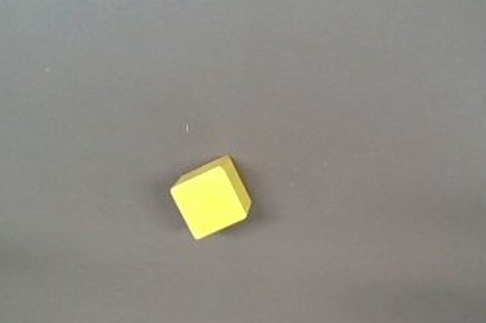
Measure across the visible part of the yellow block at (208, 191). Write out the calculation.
Actual span ≈ 5.3 cm
Edges: (198, 169), (225, 227)
Span in the image = √((225 − 198)² + (227 − 169)²) = 64 px
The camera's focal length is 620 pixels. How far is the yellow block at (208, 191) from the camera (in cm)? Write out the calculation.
Depth = focal length × actual span ÷ span in the image = 620 × 5.3 ÷ 64 = 51.3 cm
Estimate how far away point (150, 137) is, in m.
0.553
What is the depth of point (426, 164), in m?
0.549
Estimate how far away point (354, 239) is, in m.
0.570
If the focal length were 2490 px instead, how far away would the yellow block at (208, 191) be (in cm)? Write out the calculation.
Depth = focal length × actual span ÷ span in the image = 2490 × 5.3 ÷ 64 = 206.2 cm
